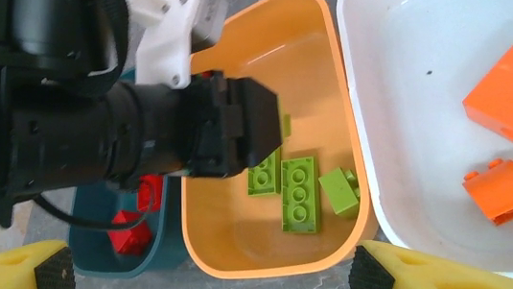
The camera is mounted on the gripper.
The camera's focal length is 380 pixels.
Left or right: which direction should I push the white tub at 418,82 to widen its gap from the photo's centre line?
Right
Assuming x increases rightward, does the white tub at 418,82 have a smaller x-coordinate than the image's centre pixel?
No
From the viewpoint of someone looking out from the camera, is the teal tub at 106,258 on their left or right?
Left
